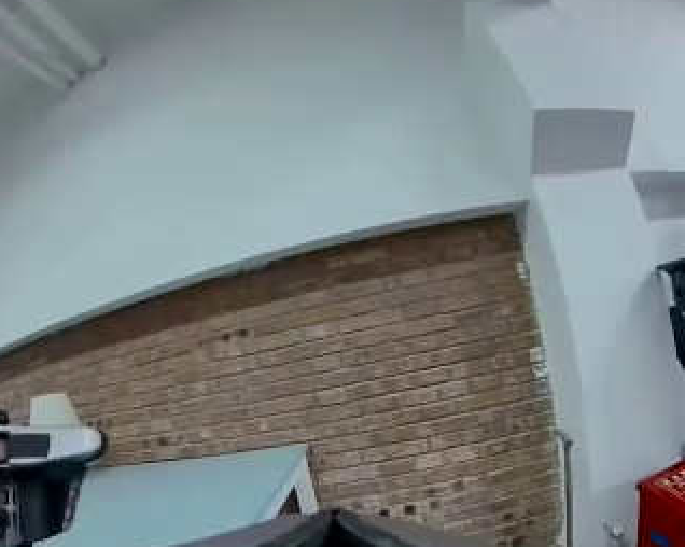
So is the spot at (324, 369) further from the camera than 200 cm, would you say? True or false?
false
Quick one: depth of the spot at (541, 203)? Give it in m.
approximately 0.986 m
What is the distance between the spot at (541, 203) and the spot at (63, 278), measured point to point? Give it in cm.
approximately 185.9 cm
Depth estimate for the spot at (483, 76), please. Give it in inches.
approximately 43.9 in
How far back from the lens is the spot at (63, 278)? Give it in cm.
approximately 117.6 cm
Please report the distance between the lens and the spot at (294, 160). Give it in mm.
approximately 1168 mm
